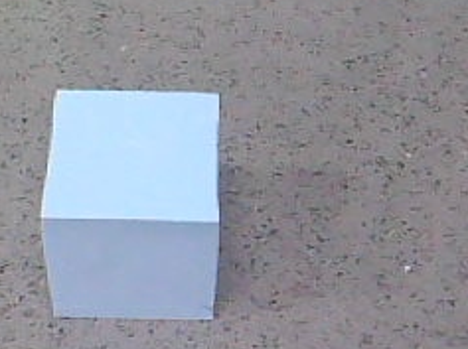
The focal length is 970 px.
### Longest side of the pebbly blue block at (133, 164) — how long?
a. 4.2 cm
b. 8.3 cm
b

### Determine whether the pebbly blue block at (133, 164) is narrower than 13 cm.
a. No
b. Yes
b

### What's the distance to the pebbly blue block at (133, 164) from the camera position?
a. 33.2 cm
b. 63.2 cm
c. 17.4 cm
a

